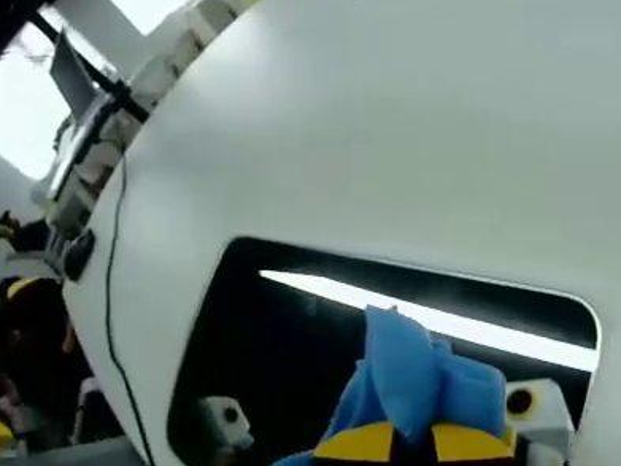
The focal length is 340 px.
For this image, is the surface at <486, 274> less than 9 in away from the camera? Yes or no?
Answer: yes
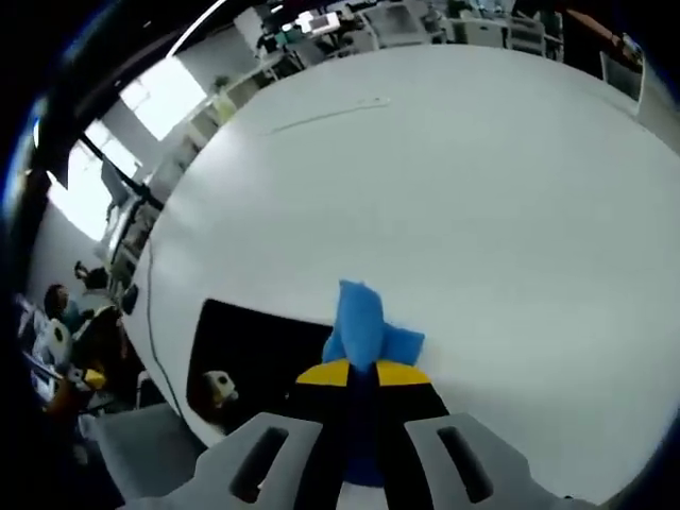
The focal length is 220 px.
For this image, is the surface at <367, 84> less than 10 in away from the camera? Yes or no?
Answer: no
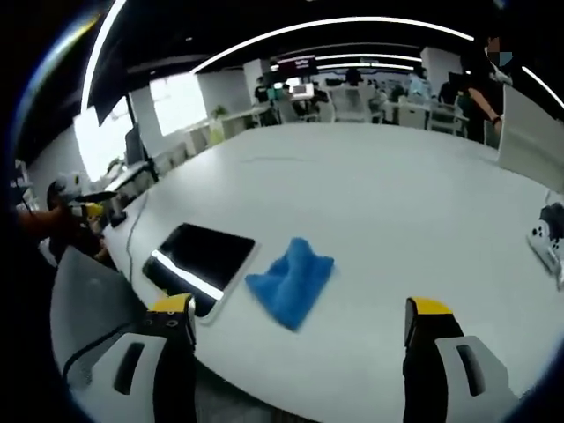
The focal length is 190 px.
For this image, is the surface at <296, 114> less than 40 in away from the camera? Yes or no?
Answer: no
